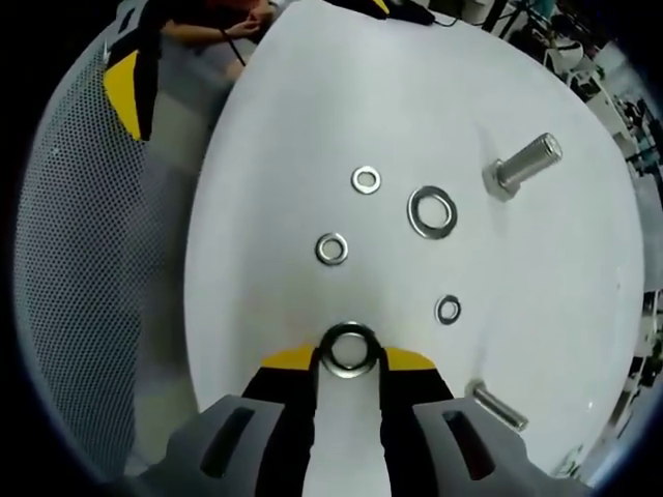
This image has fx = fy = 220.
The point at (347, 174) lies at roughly 13.4 cm from the camera.
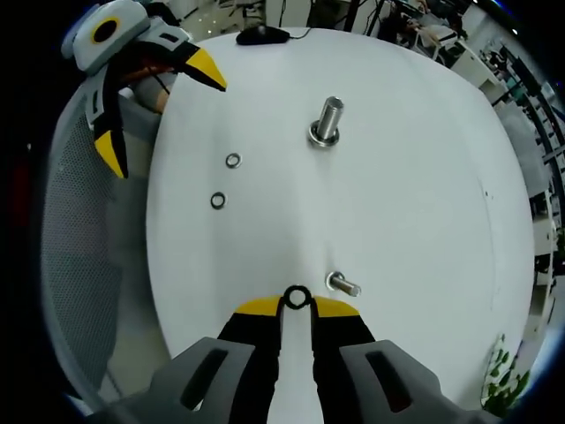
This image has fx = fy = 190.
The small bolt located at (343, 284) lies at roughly 14.5 cm from the camera.
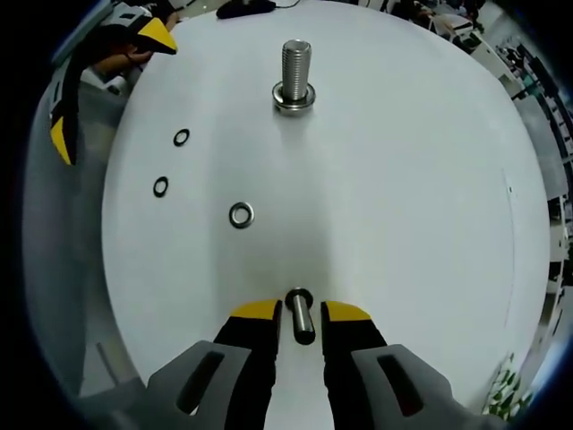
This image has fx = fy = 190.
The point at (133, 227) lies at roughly 13.1 cm from the camera.
